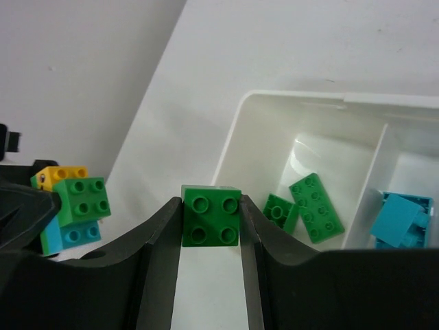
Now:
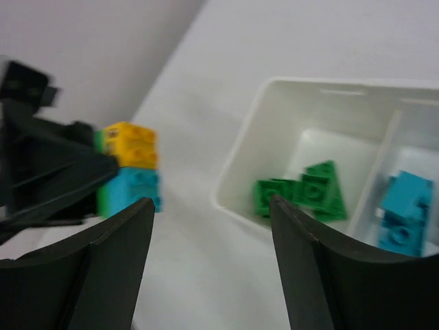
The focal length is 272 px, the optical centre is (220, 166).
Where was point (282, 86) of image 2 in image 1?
[261, 98]
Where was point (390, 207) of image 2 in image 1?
[379, 235]
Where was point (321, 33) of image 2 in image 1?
[309, 23]
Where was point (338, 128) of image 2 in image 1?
[330, 134]
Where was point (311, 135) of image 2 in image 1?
[303, 142]
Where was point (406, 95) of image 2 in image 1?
[390, 109]
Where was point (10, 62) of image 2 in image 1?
moved
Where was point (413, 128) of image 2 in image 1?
[406, 139]
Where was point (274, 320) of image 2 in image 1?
out of view
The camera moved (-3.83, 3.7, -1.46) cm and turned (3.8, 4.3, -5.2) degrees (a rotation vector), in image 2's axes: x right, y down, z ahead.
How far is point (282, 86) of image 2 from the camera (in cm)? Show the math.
Same point in image 1: (261, 98)
Lens distortion: small
Without the rotation = (261, 98) rotated by (-3.8, -4.3, 5.2) degrees = (245, 120)
Disparity in x = 245 - 282 = -37 px
Pixels from centre = 245 - 220 = 25 px
Depth = (focal length * move right - pixels from centre * move ahead) / disparity = (272 * (-3.83) - 25 * (-1.46)) / (-37) = (-1041.76 - (-36.5)) / (-37) = -1005.26 / (-37) = 27.2 cm
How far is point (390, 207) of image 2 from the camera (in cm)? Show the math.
Same point in image 1: (379, 235)
Lens distortion: small
Without the rotation = (379, 235) rotated by (-3.8, -4.3, 5.2) degrees = (348, 265)
Disparity in y = 265 - 207 = 58 px
Pixels from centre = 265 - 166 = 99 px
Depth = (focal length * move down - pixels from centre * move ahead) / disparity = (272 * 3.7 - 99 * (-1.46)) / 58 = (1006.4 - (-144.54)) / 58 = 1150.94 / 58 = 19.8 cm
